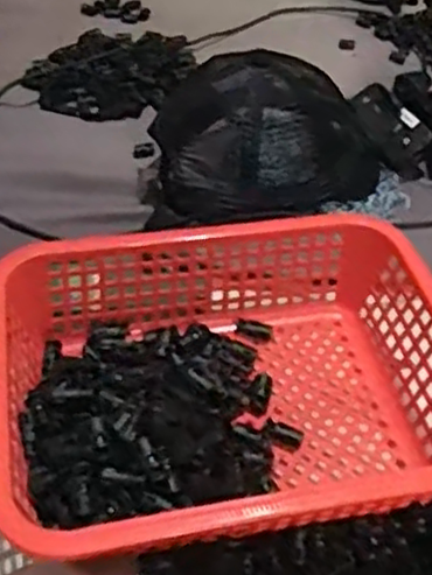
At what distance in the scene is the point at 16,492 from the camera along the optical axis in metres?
0.43

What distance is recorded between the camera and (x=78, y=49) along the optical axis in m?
0.82

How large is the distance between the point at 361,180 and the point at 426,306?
208 mm

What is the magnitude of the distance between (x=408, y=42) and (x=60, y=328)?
23.69 inches

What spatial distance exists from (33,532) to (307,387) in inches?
9.30

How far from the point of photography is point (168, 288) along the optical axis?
0.58 metres

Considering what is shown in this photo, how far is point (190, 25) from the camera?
90.6 cm

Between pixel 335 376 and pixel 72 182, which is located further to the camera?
pixel 72 182

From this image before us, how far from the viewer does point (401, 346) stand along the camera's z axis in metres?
0.57

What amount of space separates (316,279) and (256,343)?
0.228 feet

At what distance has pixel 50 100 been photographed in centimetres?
76.5

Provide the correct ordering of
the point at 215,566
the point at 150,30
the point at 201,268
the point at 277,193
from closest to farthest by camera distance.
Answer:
the point at 215,566
the point at 201,268
the point at 277,193
the point at 150,30

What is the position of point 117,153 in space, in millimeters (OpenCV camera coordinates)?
(-91, -124, 718)

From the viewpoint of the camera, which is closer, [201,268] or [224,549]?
[224,549]

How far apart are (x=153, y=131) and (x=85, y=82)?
0.14 meters

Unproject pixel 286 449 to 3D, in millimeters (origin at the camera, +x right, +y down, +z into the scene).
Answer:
(46, 105, 543)

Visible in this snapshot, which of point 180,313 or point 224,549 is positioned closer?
point 224,549

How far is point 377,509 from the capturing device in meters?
0.51

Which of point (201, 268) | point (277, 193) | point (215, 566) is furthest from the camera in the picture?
point (277, 193)

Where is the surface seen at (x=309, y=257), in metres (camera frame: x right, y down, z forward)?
(0.070, -0.024, 0.597)

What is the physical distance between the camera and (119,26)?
879 mm

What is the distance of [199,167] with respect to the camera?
0.72 metres

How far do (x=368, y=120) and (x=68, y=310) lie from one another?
37.9cm
